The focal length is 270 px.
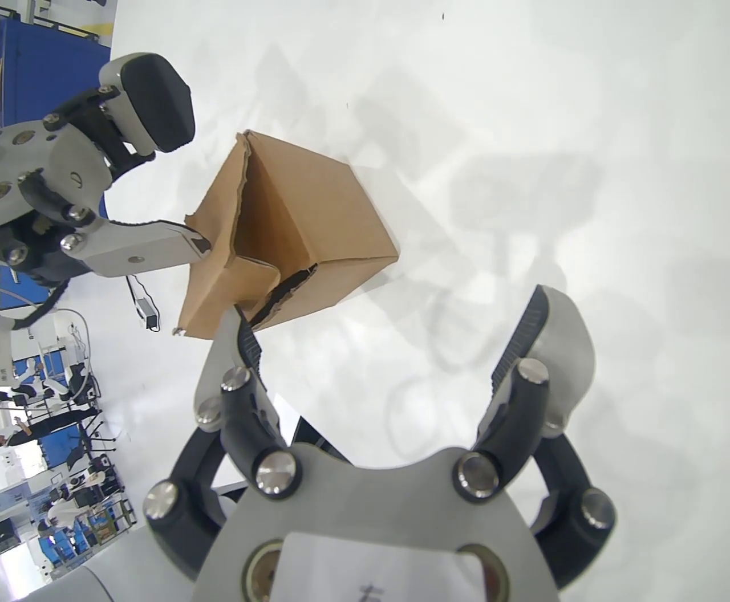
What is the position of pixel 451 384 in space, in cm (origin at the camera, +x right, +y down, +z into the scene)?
(4.8, 6.5, 17.9)

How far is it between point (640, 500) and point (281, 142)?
0.876 ft

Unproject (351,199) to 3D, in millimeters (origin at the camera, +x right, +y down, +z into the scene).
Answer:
(-17, -53, 169)

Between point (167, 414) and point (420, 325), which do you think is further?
point (167, 414)

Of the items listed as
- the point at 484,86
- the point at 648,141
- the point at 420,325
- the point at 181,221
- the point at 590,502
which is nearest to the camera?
the point at 590,502

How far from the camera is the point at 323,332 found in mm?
231

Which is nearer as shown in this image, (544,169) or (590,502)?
(590,502)

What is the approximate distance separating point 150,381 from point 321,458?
2.830 meters

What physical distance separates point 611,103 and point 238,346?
7.31 inches

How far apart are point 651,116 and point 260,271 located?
178mm

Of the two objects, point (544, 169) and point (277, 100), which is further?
point (277, 100)

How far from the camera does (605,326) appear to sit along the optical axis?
133mm

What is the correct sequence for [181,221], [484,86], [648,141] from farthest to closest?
[181,221] → [484,86] → [648,141]

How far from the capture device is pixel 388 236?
0.597 feet

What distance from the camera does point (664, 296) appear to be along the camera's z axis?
0.120 metres

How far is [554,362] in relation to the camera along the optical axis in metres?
0.071

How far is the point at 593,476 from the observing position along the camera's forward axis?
14.4cm

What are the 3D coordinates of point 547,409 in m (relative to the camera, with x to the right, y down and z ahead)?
(0.040, 0.030, 0.065)

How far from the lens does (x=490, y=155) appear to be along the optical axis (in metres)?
0.147

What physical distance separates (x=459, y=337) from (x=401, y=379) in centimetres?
5.6

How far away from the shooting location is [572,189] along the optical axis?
13.2cm

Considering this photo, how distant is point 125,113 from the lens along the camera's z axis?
0.143m

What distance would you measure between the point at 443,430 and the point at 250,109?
0.308 m
